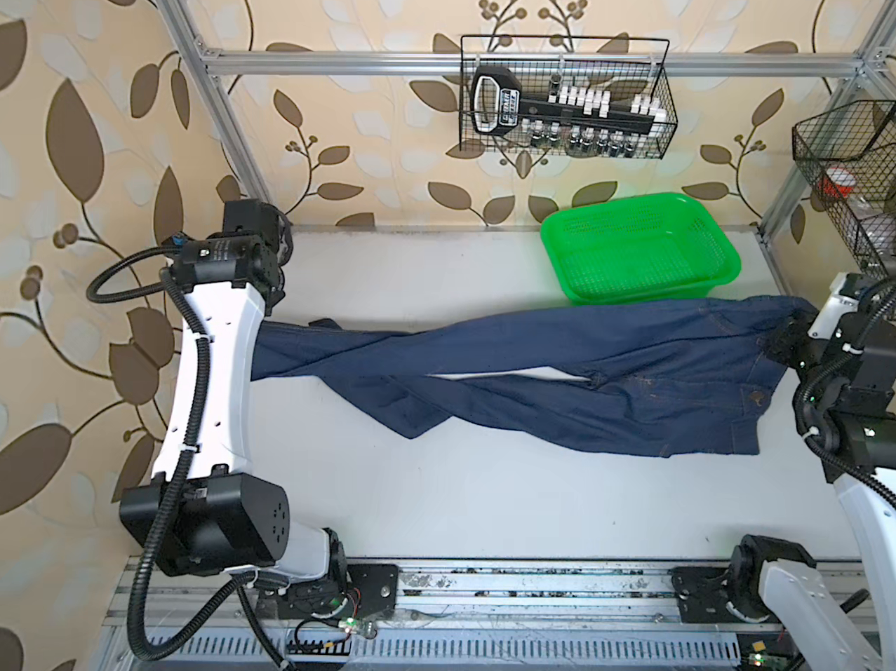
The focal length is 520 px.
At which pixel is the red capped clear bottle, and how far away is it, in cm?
(876, 228), 81.5 cm
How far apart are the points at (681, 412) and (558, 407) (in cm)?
20.5
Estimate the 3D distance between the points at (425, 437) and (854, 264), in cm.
72.8
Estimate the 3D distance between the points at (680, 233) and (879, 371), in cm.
69.1
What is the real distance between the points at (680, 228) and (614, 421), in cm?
52.9
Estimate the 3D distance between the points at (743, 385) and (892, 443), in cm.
27.2
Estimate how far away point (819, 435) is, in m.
0.533
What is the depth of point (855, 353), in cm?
52.2
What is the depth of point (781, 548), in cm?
67.0
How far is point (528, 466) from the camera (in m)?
0.892
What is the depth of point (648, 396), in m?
0.845
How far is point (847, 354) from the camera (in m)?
0.527
